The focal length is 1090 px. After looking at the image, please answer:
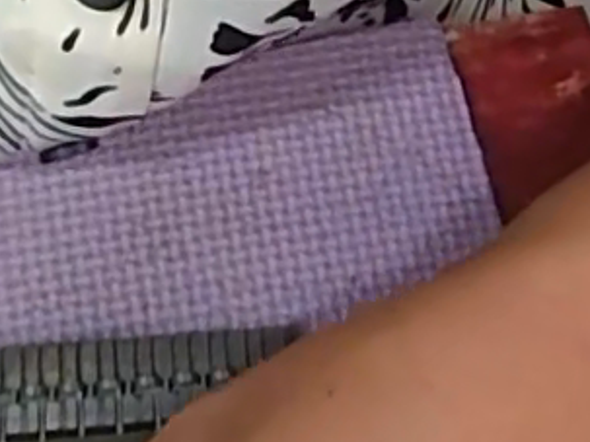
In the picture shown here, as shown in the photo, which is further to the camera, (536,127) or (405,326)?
(536,127)

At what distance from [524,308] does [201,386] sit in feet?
0.27

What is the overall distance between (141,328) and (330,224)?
0.05m

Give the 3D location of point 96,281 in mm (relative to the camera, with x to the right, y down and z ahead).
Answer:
(-45, 14, 247)

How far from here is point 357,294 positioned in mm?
251

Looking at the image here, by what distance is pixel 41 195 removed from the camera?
25.1cm

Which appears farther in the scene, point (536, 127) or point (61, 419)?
point (536, 127)

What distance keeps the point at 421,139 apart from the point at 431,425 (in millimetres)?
107

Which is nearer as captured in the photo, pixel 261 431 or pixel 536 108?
pixel 261 431

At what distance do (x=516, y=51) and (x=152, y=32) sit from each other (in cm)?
13.0

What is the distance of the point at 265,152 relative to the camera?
0.26m

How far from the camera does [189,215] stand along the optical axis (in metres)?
0.25

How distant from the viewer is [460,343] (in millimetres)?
172

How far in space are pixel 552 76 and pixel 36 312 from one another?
0.468 feet

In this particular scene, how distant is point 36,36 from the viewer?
18.6 cm

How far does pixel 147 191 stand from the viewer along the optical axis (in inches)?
10.00

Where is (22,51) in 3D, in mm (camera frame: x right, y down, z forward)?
(-48, -30, 188)

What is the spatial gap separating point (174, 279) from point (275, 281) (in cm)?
2.3

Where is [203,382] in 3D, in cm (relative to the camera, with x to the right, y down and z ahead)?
(-1.9, 3.4, 23.1)

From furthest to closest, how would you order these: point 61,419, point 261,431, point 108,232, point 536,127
point 536,127 > point 108,232 > point 61,419 > point 261,431

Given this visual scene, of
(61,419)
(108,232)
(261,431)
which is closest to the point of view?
(261,431)

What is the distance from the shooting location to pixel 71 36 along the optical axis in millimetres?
185

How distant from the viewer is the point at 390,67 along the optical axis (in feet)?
0.88
